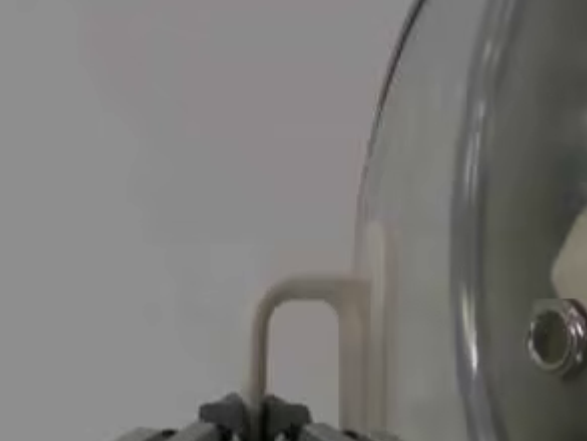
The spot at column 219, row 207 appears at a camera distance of 48.8 cm.
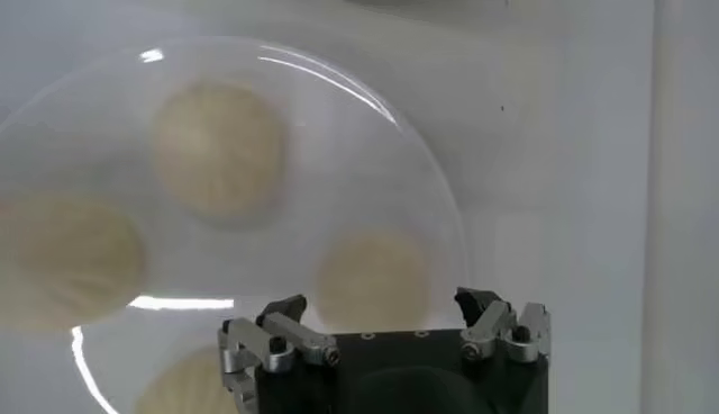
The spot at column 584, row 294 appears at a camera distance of 32.1 cm.
